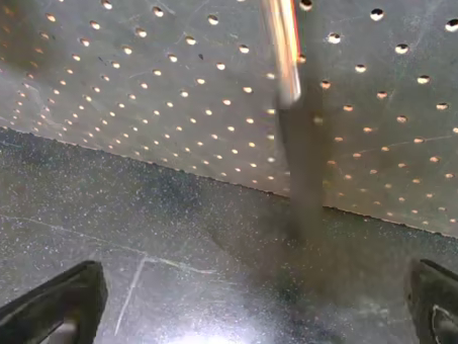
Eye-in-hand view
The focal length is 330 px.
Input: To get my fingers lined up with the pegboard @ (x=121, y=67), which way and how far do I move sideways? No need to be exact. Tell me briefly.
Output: Close to 8 cm to the left.
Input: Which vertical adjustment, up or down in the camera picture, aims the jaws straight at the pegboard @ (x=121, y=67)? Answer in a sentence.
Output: It's up.
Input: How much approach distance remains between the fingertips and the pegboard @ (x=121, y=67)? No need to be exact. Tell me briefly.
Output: 12 cm more.
